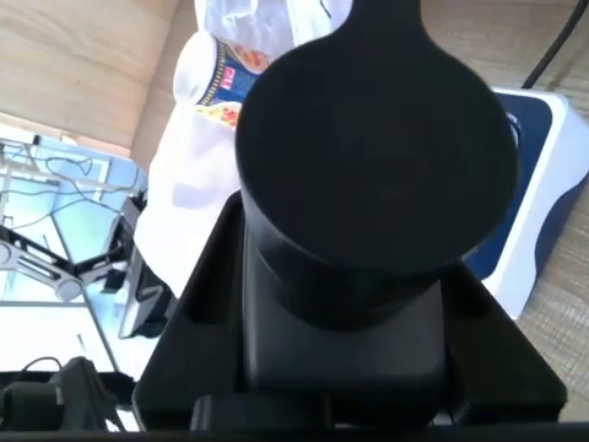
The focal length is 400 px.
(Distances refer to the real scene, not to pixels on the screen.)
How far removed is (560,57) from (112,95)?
0.633 m

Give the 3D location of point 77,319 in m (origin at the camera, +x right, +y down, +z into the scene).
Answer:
(-1.486, 0.677, 2.694)

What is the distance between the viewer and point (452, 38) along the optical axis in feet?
0.969

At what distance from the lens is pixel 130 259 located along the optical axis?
1761mm

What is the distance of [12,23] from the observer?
52.7 cm

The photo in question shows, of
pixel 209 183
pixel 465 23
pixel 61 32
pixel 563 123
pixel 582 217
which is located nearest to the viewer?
pixel 563 123

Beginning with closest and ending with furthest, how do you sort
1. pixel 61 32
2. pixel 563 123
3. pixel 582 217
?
pixel 563 123
pixel 582 217
pixel 61 32

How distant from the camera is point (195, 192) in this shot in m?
0.423

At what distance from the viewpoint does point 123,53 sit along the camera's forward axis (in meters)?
0.642

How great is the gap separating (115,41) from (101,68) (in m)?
0.049

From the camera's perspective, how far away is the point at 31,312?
8.534 ft

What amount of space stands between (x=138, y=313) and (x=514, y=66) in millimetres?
1817

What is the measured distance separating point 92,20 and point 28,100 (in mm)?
154

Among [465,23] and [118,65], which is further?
[118,65]

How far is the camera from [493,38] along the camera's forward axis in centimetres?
27.2

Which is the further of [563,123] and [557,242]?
[557,242]

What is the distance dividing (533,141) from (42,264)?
1835 millimetres

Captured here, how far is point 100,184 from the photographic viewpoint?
248.3cm

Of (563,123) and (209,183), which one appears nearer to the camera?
(563,123)

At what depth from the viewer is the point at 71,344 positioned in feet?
8.469

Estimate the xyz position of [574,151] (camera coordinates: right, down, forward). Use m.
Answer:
(0.129, -0.032, 0.188)

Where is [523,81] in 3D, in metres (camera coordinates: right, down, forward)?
(0.142, -0.087, 0.252)

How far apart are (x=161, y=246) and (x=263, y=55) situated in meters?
0.194
